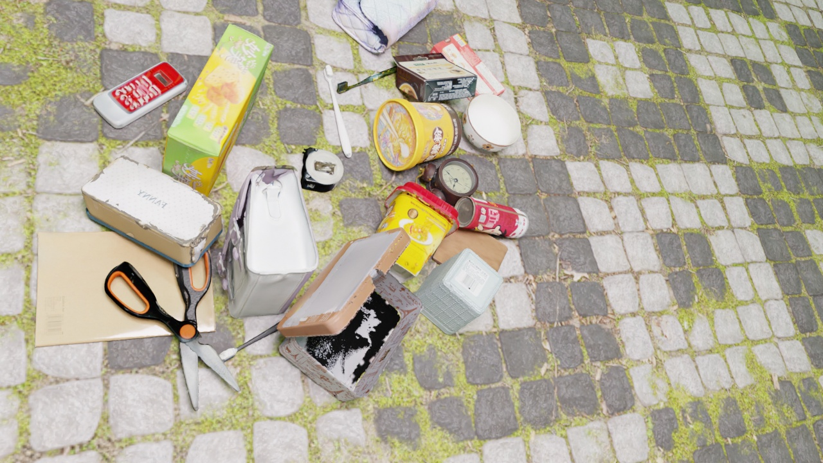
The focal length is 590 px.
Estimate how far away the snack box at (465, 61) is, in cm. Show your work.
Edges: (442, 40), (499, 95)
True size: about 15.6 cm
Size in the image = sqrt((499 - 442)^2 + (95 - 40)^2) = 79 px
Depth = focal length * true size / size in the image = 590 * 15.6 / 79 = 116.5 cm
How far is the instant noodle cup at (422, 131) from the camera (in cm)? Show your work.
Edges: (372, 133), (462, 133)
True size: about 15.3 cm
Size in the image = 462 - 372 = 90 px
Depth = focal length * true size / size in the image = 590 * 15.3 / 90 = 100.3 cm
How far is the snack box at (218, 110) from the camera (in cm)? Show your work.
Edges: (253, 33), (179, 181)
True size: about 23.5 cm
Size in the image = sqrt((253 - 179)^2 + (181 - 33)^2) = 165 px
Depth = focal length * true size / size in the image = 590 * 23.5 / 165 = 84.0 cm
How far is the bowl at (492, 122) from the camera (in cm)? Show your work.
Edges: (462, 125), (521, 125)
True size: about 10.9 cm
Size in the image = 521 - 462 = 59 px
Depth = focal length * true size / size in the image = 590 * 10.9 / 59 = 109.0 cm
